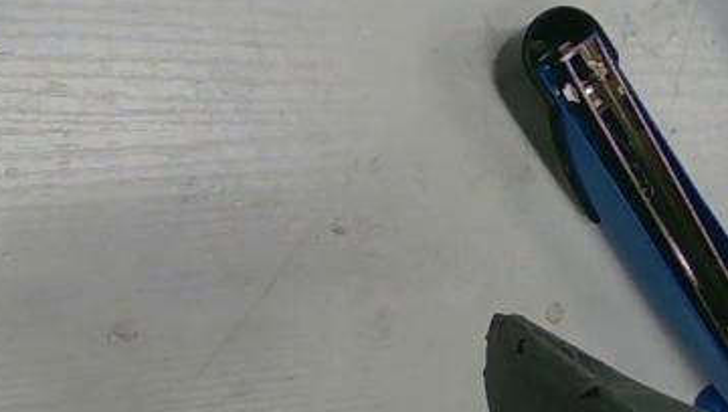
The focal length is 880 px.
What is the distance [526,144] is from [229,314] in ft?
0.35

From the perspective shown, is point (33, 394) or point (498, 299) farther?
point (498, 299)

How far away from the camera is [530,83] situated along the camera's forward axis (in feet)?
0.94

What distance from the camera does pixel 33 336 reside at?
9.50 inches

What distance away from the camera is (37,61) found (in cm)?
24.0

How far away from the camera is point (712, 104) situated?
305 mm

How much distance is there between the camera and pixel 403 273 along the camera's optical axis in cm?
27.4

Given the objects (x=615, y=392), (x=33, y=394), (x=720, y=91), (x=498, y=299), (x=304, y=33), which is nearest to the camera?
(x=615, y=392)

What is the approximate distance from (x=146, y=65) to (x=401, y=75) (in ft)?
0.25

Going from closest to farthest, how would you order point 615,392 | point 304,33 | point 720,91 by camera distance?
point 615,392 → point 304,33 → point 720,91

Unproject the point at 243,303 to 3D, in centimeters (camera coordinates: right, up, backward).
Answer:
(-3.6, -2.9, -25.9)

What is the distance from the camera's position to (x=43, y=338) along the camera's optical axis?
24.2 cm

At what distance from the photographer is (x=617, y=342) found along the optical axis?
0.973 ft

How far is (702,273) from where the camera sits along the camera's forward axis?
0.28 m

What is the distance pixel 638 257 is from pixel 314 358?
106mm

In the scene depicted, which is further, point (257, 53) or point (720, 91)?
point (720, 91)

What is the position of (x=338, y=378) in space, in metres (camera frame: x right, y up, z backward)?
(-0.008, -0.053, -0.269)

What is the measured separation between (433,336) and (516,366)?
0.14m

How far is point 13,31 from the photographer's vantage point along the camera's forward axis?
0.24m

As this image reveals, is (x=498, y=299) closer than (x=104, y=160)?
No

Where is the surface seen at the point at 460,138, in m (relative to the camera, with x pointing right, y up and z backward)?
(0.029, 0.021, -0.279)

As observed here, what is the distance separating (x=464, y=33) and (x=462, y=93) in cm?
1.9
